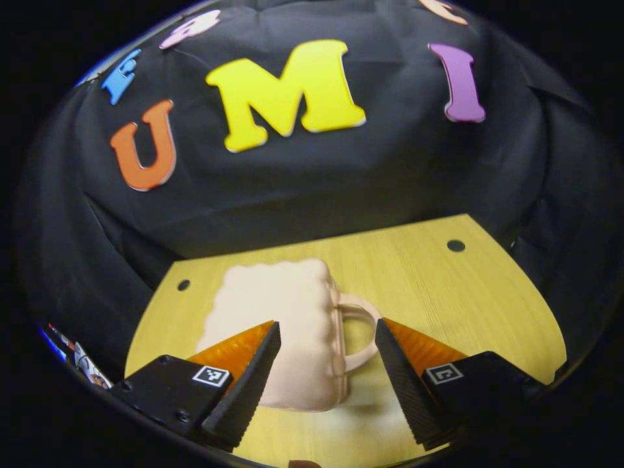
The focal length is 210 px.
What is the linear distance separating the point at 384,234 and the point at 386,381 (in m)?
0.41

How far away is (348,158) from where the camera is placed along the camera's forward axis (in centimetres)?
43.6

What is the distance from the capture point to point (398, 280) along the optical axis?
0.40m

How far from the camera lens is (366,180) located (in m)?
0.47

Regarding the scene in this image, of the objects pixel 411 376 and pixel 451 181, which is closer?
pixel 411 376

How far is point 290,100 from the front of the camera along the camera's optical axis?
1.166ft

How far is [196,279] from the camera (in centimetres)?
55.3

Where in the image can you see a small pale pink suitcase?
(288,312)

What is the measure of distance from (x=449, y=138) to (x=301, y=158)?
1.239 ft

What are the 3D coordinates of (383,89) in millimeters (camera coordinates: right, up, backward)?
(144, 363, -325)

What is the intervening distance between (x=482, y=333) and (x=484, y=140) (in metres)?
0.54

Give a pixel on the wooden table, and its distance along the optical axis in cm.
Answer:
(468, 306), 29.3 cm

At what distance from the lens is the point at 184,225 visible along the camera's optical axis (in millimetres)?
561

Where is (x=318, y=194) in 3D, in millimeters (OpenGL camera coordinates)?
(14, 110, -497)

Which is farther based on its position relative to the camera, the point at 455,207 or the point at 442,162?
the point at 455,207

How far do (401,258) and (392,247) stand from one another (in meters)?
0.05

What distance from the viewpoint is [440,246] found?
0.45 m

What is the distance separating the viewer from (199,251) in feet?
2.06

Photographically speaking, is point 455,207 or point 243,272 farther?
point 455,207
